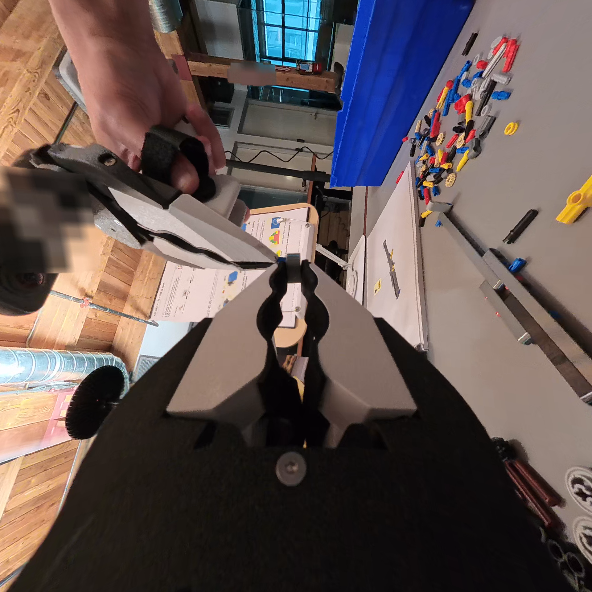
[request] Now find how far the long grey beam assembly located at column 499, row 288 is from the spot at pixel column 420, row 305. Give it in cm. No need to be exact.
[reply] roughly 10 cm
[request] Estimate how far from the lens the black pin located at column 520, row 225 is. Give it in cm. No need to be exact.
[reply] roughly 16 cm
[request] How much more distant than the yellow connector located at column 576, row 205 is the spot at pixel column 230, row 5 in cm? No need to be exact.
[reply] roughly 395 cm
